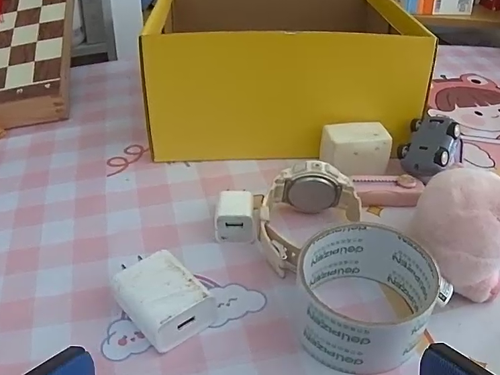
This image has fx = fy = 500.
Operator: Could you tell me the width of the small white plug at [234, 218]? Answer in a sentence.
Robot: The span of the small white plug at [234, 218] from edge to edge is 2.9cm.
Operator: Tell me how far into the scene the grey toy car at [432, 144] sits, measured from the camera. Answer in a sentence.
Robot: Measured from the camera, the grey toy car at [432, 144] is 39.1cm away.
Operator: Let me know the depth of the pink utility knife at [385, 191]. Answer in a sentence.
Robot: The range from the camera to the pink utility knife at [385, 191] is 38.4cm.
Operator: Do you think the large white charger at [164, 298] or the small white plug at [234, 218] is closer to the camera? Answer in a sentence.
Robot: The nearer to the camera, of the large white charger at [164, 298] and the small white plug at [234, 218], is the large white charger.
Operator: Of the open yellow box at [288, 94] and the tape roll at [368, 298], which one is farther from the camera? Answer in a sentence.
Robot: Of the tape roll at [368, 298] and the open yellow box at [288, 94], the more distant from the viewpoint is the open yellow box.
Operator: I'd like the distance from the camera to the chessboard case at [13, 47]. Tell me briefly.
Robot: The chessboard case at [13, 47] is at a depth of 47.7cm.
